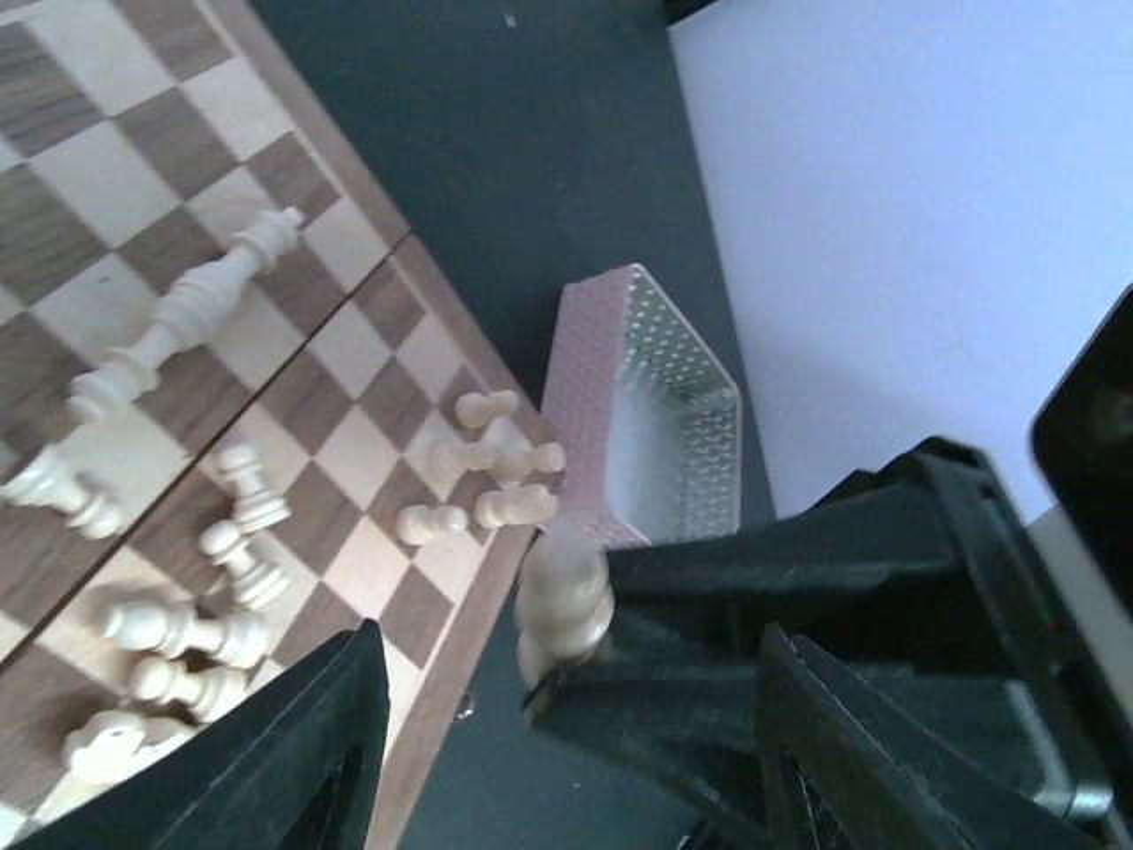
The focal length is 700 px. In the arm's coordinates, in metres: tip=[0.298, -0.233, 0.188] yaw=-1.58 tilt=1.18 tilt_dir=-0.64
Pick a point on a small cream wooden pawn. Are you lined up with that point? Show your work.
Small cream wooden pawn: at (138, 624)
Where the gripper would land, going straight down: (90, 684)
Error right in the image ≈ 0.003 m
Error up in the image ≈ 0.015 m
Image right, in the arm's axes = (cos(yaw), sin(yaw)) = (cos(-1.58), sin(-1.58)) = (-0.009, -1.000)
Image up, in the arm's axes = (-sin(yaw), cos(yaw)) = (1.000, -0.009)
Move = error right · image right + error up · image up = 0.003 · (-0.009, -1.000) + 0.015 · (1.000, -0.009) = (0.015, -0.003) m
New position = tip + move = (0.298, -0.233) + (0.015, -0.003) = (0.313, -0.236) m
Length of the move = √(0.015² + (-0.003)²) = 0.015 m
Lined up (within 0.02 m)? 0.015 < 0.02, so yes
